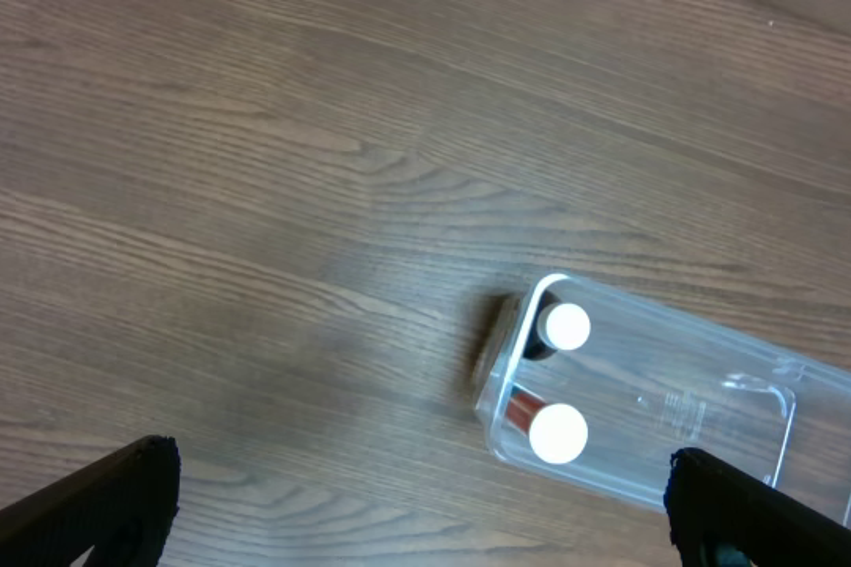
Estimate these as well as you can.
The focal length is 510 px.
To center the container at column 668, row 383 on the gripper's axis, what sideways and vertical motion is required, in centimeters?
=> 22 to the right, then 21 down
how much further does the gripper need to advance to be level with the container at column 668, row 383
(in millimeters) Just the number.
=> 298
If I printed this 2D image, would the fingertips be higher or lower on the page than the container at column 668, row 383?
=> lower
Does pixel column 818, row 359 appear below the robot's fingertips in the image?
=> no
